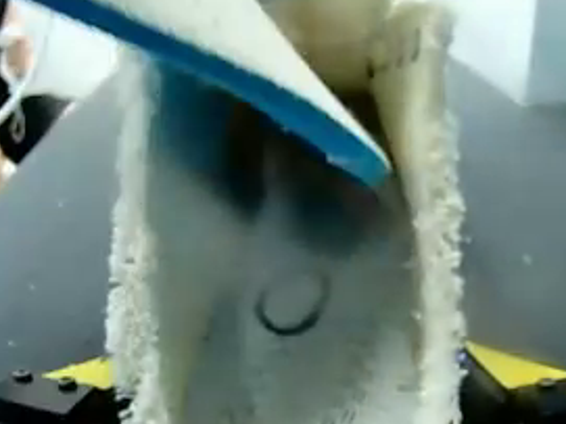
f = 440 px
**The spot at pixel [433, 308] and the spot at pixel [489, 82]: which is further from the camera?**
the spot at pixel [489, 82]

**Which is closer to the camera if you compare the spot at pixel [475, 220] and the spot at pixel [539, 46]?**
the spot at pixel [475, 220]

**which one is more distant the spot at pixel [529, 5] or the spot at pixel [479, 24]**
the spot at pixel [479, 24]

**What's the camera depth reading for the spot at pixel [548, 393]? No need to be exact. Write numbers in words.**
seven centimetres

**Between the spot at pixel [539, 46] and the spot at pixel [529, 5], what's the distance? No need to be exact. Write numbers in words.**
three centimetres

